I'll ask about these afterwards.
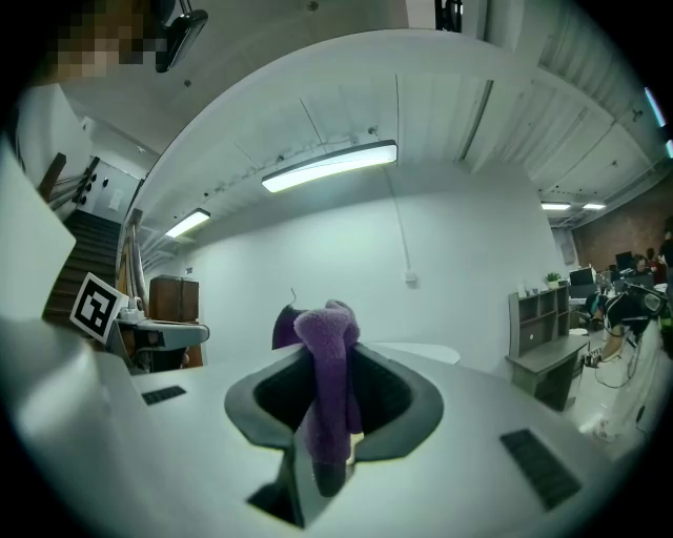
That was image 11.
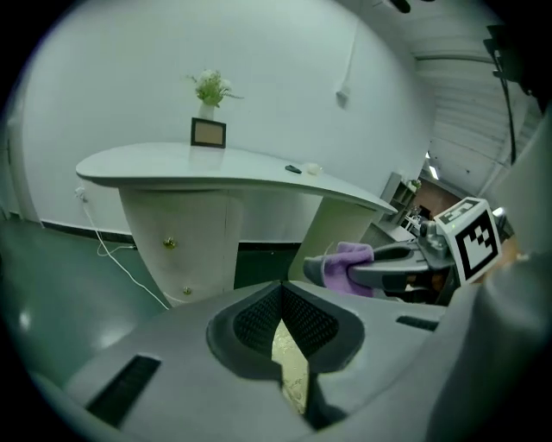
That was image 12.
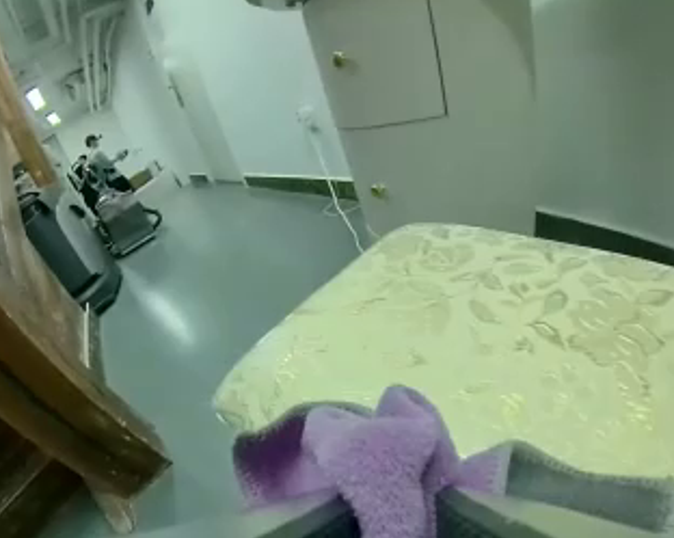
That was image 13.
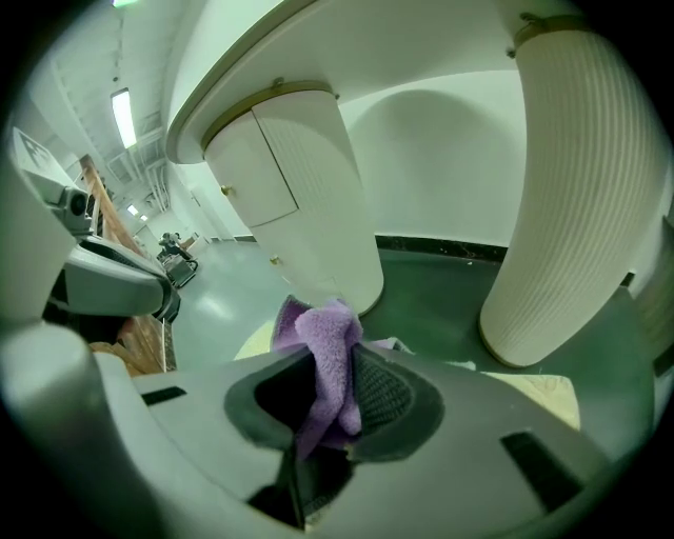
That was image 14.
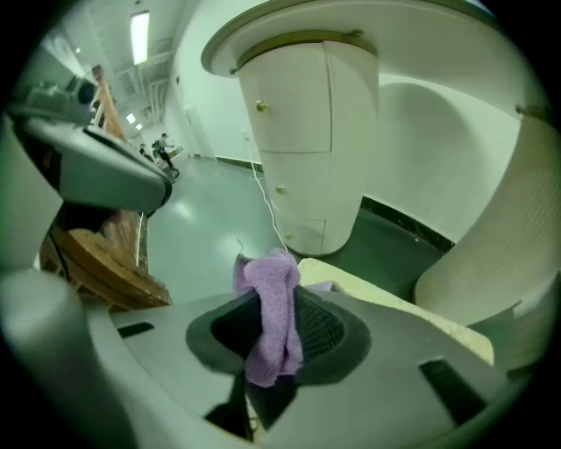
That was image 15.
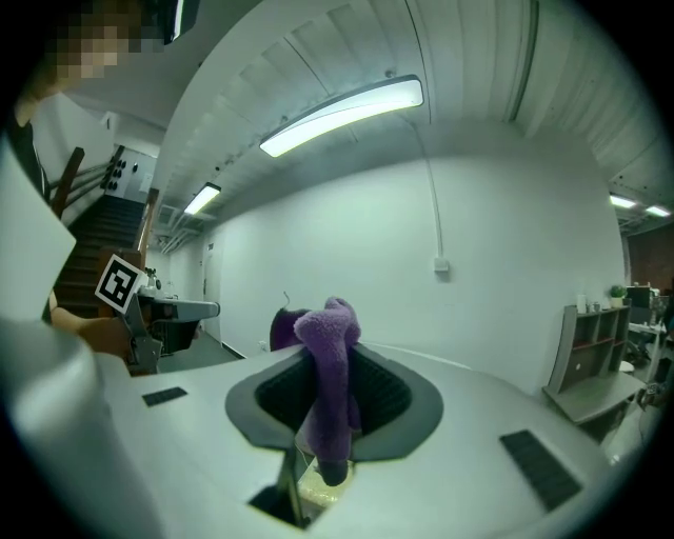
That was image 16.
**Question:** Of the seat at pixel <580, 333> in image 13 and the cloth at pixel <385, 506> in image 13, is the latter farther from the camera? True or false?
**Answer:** false

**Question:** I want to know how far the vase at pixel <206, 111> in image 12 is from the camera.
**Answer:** Roughly 40 cm from the viewpoint.

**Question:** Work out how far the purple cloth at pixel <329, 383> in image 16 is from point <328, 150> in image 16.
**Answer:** approx 188 cm

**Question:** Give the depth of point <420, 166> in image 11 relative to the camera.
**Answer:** Around 150 cm.

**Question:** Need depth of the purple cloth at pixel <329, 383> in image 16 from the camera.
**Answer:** Around 8 cm.

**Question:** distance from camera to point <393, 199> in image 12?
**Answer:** The camera is 120 cm from point <393, 199> in image 12.

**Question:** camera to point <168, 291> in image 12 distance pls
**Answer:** Point <168, 291> in image 12 sits about 36 cm away.

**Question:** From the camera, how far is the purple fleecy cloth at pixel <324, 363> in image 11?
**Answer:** 8 cm.

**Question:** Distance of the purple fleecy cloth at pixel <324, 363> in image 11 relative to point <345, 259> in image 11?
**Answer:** That's roughly 153 cm.

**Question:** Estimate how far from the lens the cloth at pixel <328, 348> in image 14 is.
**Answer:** About 9 cm from the camera.

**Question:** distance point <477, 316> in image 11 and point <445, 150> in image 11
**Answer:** ~173 cm

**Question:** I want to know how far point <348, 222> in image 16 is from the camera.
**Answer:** Roughly 128 cm from the viewpoint.

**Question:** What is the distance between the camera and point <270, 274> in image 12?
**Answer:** Roughly 94 cm.

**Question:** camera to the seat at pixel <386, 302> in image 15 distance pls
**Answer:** I'd say 10 cm.

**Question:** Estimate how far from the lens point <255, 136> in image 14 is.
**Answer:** Around 23 cm.

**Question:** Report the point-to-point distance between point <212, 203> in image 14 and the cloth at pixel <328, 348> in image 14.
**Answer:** They're about 278 cm apart.

